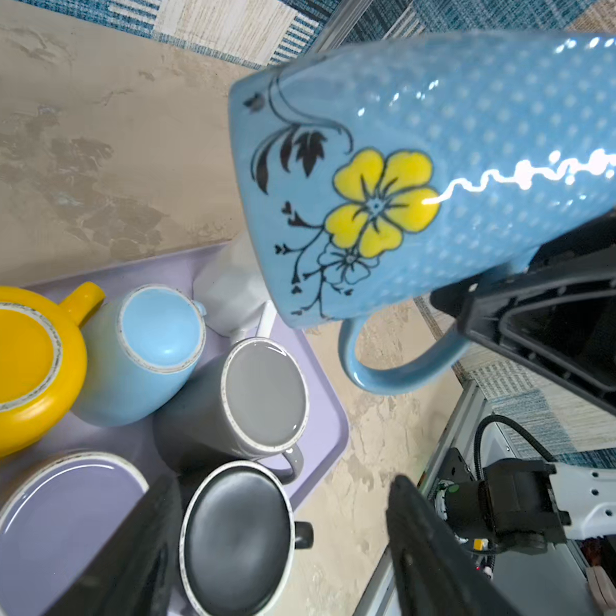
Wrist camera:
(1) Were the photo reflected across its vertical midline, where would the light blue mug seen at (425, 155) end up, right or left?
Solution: left
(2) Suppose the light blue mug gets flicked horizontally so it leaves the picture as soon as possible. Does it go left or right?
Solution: right
